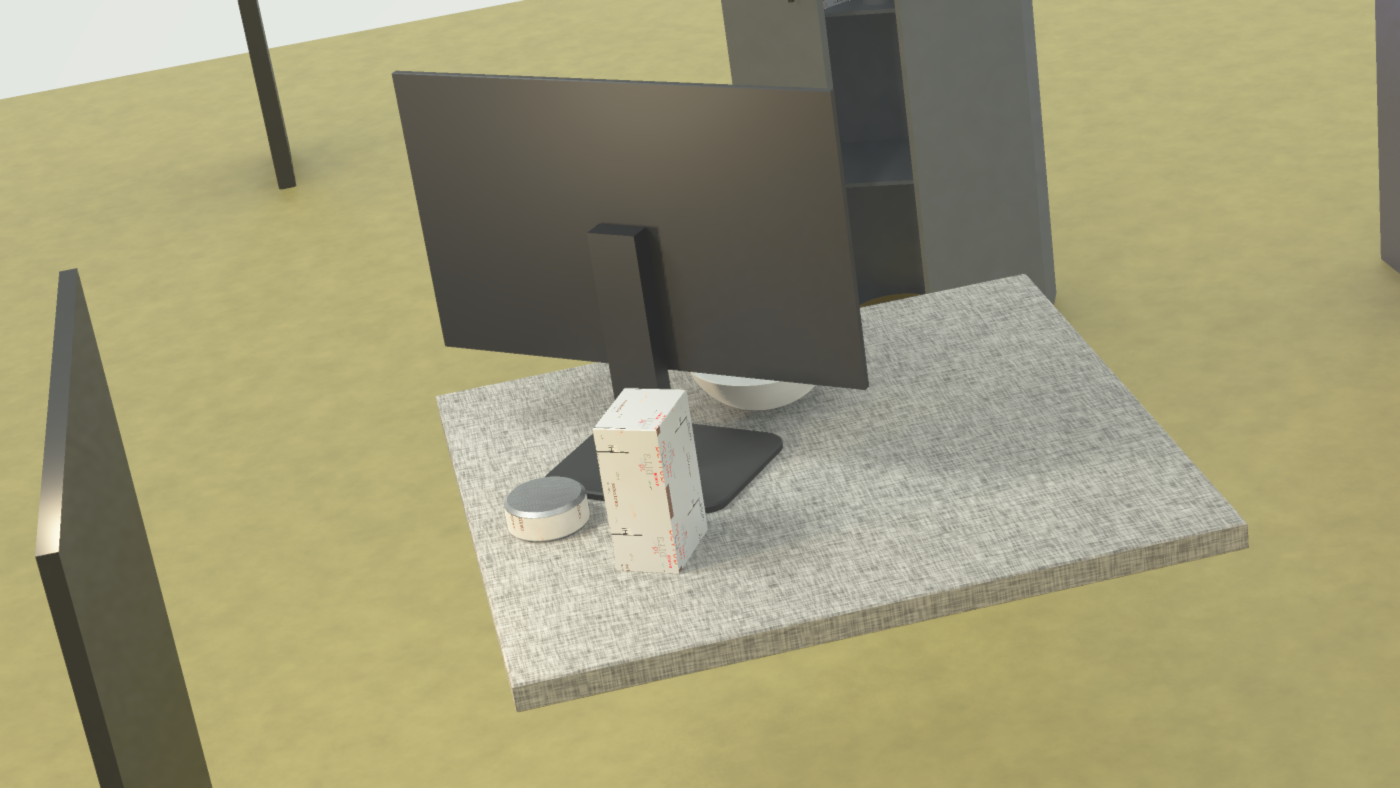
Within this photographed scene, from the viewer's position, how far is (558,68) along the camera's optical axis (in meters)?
6.46

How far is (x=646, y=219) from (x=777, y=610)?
0.43 metres

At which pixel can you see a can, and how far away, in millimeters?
(546, 509), 2560 millimeters

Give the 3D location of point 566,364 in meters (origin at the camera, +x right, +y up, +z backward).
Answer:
(-0.252, 0.056, -4.785)

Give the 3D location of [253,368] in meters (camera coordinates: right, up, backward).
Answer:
(-0.875, 0.050, -4.972)

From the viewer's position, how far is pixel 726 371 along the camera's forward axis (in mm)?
2586

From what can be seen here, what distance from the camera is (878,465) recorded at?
262.5 centimetres

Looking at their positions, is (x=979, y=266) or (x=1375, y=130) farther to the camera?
(x=1375, y=130)

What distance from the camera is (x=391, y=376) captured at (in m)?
4.85

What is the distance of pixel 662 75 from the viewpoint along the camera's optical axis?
247.67 inches

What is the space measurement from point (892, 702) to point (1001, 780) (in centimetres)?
25.7

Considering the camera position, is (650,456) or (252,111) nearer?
(650,456)

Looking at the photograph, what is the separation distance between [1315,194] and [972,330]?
234.9 centimetres

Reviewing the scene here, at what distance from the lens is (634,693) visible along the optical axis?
3693mm

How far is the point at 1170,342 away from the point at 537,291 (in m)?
2.11

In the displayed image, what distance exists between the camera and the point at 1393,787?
3.24 metres

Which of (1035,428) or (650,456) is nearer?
(650,456)

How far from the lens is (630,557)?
2.48 m
